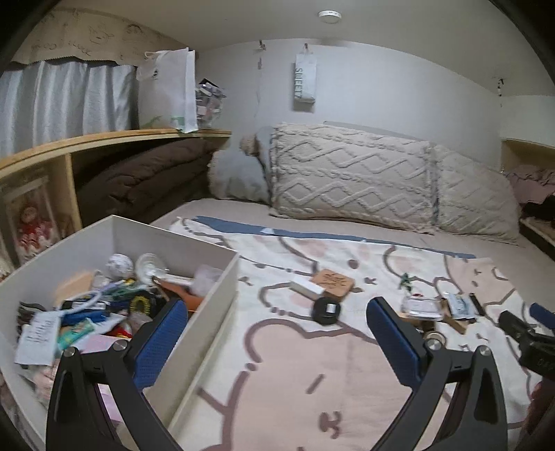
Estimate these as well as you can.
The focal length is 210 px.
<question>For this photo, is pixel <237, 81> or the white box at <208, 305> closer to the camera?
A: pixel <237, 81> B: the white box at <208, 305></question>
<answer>B</answer>
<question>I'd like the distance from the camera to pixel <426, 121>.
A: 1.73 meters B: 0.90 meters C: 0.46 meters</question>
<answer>B</answer>
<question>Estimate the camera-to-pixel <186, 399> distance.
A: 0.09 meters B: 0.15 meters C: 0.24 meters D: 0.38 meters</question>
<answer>B</answer>
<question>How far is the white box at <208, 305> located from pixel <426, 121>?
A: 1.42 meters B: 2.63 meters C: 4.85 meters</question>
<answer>A</answer>
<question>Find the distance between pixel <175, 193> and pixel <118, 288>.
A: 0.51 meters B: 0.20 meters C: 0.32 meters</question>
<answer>A</answer>
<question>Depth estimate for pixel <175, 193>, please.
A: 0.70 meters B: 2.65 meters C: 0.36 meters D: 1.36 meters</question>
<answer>A</answer>
